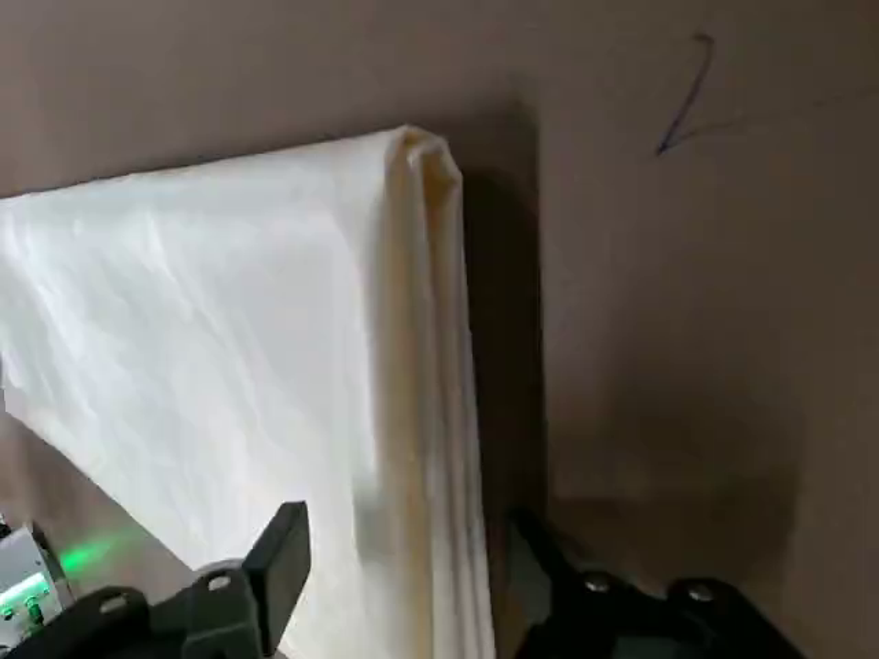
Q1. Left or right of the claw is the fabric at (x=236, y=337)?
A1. Left

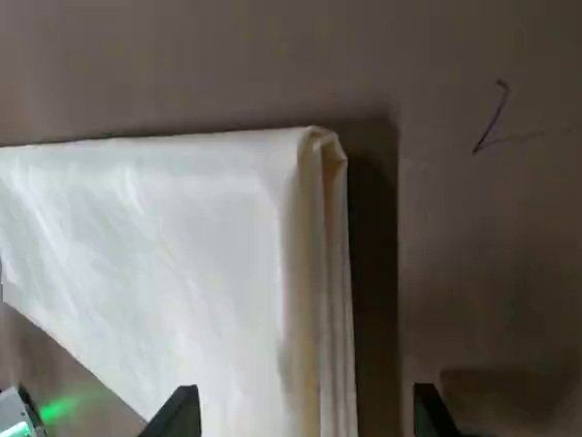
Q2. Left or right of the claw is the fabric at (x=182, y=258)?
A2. Left

